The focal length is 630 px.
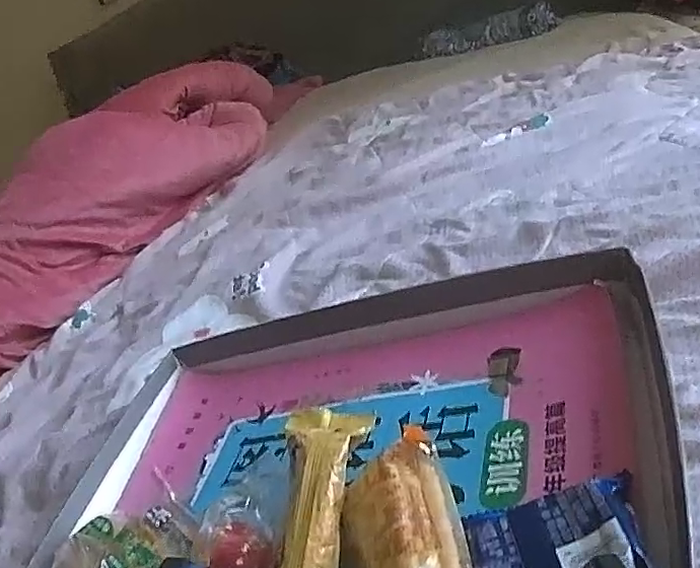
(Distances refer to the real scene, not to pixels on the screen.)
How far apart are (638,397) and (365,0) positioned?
200.9 cm

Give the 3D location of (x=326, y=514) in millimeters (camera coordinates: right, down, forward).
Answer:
(-9, 84, 217)

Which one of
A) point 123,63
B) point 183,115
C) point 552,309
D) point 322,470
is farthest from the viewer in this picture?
point 123,63

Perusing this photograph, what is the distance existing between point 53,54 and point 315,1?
1182 mm

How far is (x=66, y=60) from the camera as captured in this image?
91.74 inches

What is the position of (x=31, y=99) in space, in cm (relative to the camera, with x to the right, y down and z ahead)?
(-145.3, -90.2, 252.4)

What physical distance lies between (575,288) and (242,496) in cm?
19.8

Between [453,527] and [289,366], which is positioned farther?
[289,366]

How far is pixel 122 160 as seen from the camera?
0.85 m

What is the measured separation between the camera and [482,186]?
0.59m

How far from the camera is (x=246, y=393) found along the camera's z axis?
0.39m

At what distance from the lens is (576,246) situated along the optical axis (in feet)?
1.33

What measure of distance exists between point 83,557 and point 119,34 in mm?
2426

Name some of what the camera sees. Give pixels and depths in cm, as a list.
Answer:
- blue packet (545, 565): 16.9 cm
- long yellow wrapper (313, 535): 21.1 cm
- red sweet (240, 550): 21.9 cm

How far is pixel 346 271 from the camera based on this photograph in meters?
0.50

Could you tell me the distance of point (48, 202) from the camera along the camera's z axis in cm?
79.2

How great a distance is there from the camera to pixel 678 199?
408mm
